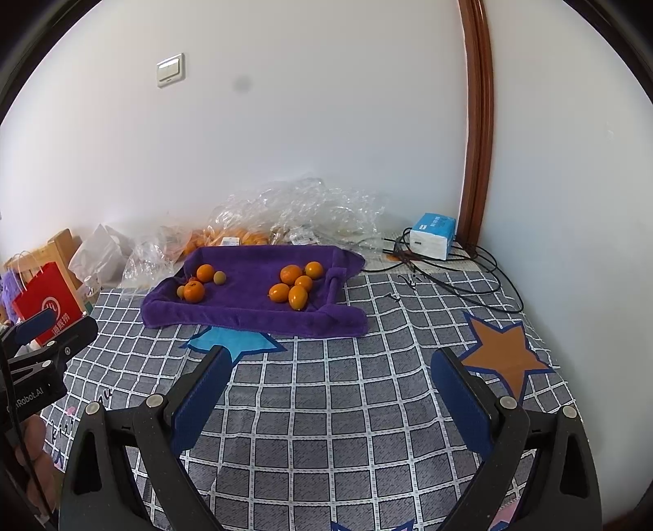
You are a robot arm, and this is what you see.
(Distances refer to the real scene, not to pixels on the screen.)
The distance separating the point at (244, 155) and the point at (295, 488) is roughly 0.668 m.
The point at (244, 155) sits 0.558 m from the camera.
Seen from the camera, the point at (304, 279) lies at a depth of 0.433 m.
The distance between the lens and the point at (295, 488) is 0.185 m.
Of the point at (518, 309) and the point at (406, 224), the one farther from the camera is the point at (406, 224).
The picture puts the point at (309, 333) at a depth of 0.359 m.
